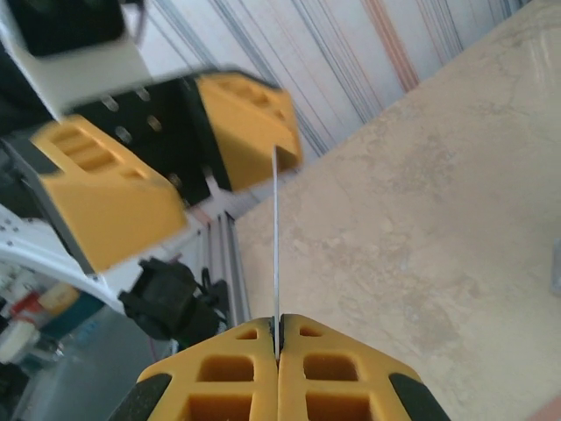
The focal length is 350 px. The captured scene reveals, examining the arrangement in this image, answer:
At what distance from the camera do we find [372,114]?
72.7 cm

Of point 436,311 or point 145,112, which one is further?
point 436,311

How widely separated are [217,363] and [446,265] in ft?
1.16

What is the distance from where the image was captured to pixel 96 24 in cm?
14.4

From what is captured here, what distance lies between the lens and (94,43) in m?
0.15

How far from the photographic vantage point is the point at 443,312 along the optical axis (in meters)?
0.34

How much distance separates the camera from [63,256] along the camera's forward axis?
0.41m

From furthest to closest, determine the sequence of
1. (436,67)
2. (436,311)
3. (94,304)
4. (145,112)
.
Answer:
(94,304), (436,67), (436,311), (145,112)

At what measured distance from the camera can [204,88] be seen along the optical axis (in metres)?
0.15

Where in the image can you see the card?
[276, 246]

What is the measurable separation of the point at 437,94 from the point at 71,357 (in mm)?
909

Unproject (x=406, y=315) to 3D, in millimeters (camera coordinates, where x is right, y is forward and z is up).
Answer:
(132, 356, -110)

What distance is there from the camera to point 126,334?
67.3 centimetres

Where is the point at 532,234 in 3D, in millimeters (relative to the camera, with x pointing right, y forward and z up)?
(247, 333, -26)

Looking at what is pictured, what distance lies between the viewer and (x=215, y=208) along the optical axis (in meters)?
0.77

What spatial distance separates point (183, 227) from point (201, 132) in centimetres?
8.7

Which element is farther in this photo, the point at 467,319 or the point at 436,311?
the point at 436,311

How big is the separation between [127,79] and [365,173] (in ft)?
1.48
